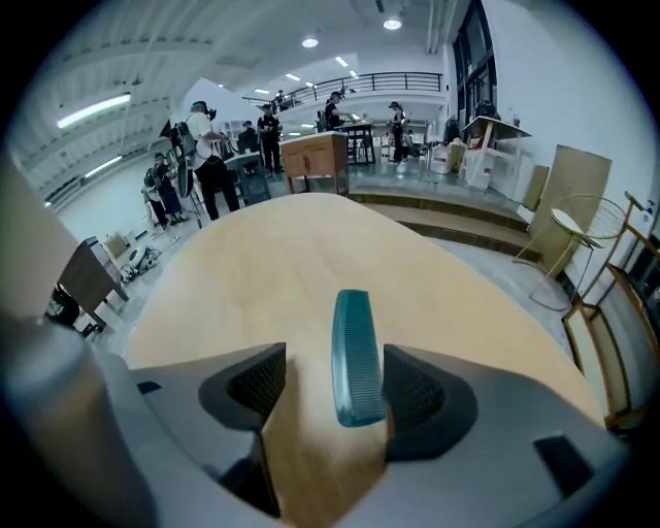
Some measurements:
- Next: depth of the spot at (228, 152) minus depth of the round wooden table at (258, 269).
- Subtracting the depth of the round wooden table at (258, 269) from that of the spot at (228, 152) gives 212 cm.
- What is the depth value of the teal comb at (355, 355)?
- Looking through the camera, the teal comb at (355, 355) is about 9 cm away.
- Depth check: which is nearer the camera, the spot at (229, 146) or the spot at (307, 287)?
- Of the spot at (229, 146) and the spot at (307, 287), the lower depth value goes to the spot at (307, 287).
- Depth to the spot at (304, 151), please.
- The distance between the lens and the spot at (304, 151) is 125 cm.
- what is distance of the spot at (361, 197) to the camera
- From the look of it, the spot at (361, 197) is 140 cm from the camera.
